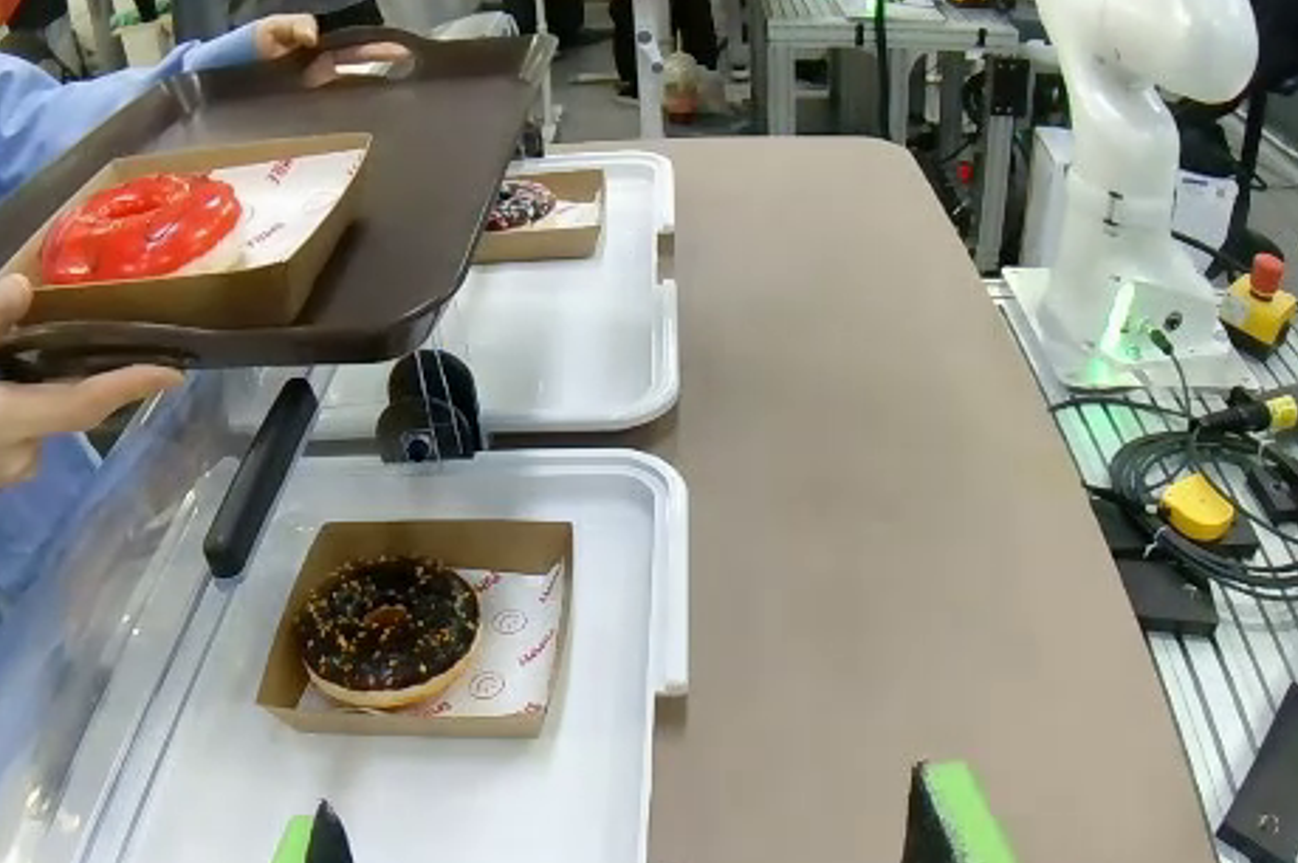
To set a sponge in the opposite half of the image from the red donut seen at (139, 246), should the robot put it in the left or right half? right
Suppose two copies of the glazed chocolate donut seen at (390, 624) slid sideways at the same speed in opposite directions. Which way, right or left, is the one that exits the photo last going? right
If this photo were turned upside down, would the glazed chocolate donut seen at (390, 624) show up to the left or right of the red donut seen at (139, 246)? left
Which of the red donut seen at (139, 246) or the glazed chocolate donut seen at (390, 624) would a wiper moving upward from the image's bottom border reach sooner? the glazed chocolate donut
